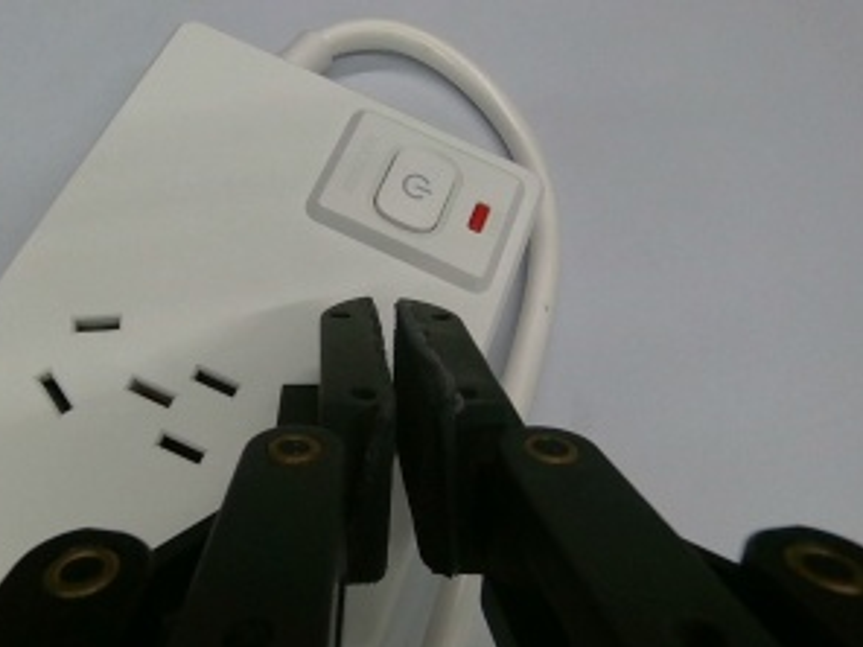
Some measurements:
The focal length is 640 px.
Prompt: When the white three-outlet power strip is dragged toward the photo's centre, which side of it trails, right or left?
Response: Left

Prompt: Which way, left or right in the camera's view, would the power button at (421, 179) move if kicked on the side turned away from the white three-outlet power strip?
Response: Left

